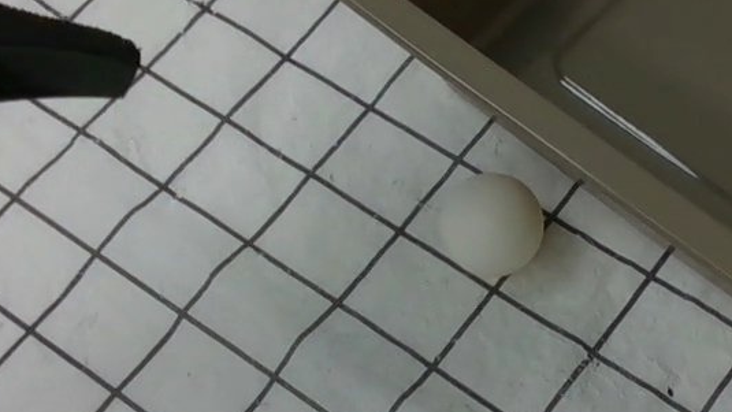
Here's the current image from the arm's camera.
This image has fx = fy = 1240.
Q1. Give me the depth of pixel [667, 210]. In inches, please. A rough figure will do. Digits only.
A1. 15

Q2. camera to pixel [579, 204] distance pls
In inches, please. A rough figure will do. Digits only.
A2. 19

Q3. Please tell me the depth of pixel [582, 19] as seen from the camera. In inches, please. A rough figure will do. Digits only.
A3. 21

